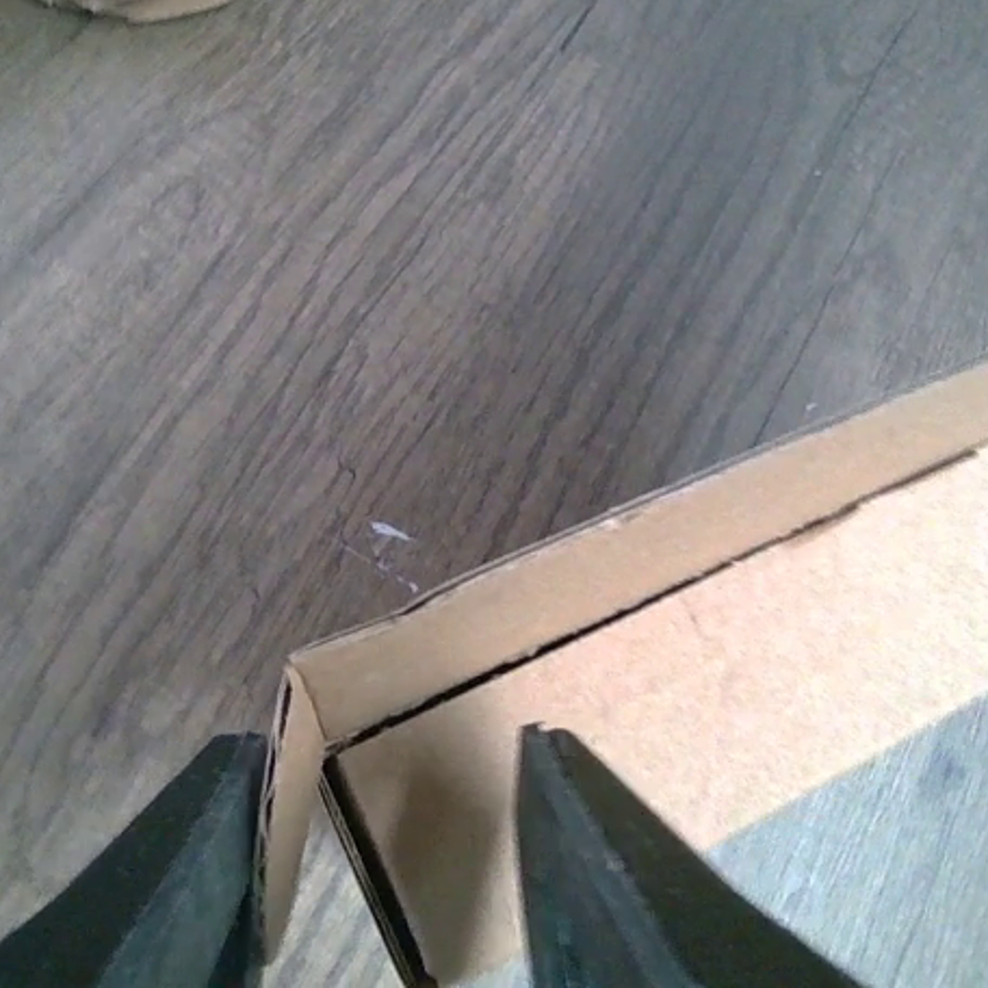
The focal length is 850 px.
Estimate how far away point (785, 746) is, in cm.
10.8
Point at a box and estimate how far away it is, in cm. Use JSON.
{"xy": [763, 620], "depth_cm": 11.1}
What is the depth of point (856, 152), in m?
0.30
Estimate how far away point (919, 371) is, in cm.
28.0
